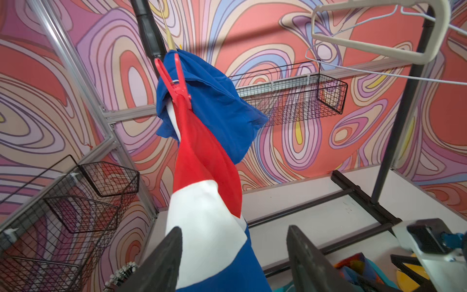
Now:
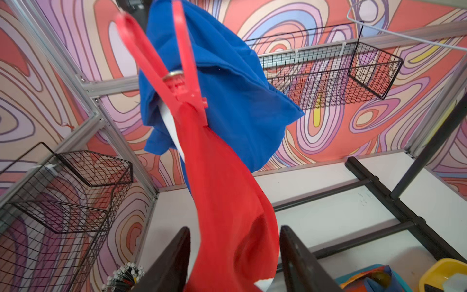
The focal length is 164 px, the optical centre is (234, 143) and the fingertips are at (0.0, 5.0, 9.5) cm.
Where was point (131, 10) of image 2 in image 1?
[153, 58]
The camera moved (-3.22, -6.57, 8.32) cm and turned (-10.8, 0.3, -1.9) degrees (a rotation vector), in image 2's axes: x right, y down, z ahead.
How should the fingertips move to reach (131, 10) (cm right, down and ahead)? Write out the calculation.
In image 1: (153, 58)
Lens distortion: small
Without the rotation = (153, 58) rotated by (10.8, -0.3, 1.9) degrees = (145, 10)
Parallax in x = 145 - 131 = 14 px
Pixels from centre = 145 - 234 = -89 px
Depth = (focal length * move right - pixels from centre * move ahead) / parallax = (164 * (-3.22) - (-89) * 8.32) / 14 = (-528.08 - (-740.48)) / 14 = 212.4 / 14 = 15.2 cm
Right of the camera: about -9.6 cm
Down from the camera: about -11.7 cm
Offset = (right, down, depth) - fingertips = (-9.6, -11.7, 15.2) - (0.0, 5.0, 9.5) = (-9.6, -16.7, 5.7) cm
Would the fingertips close on that exact spot? no
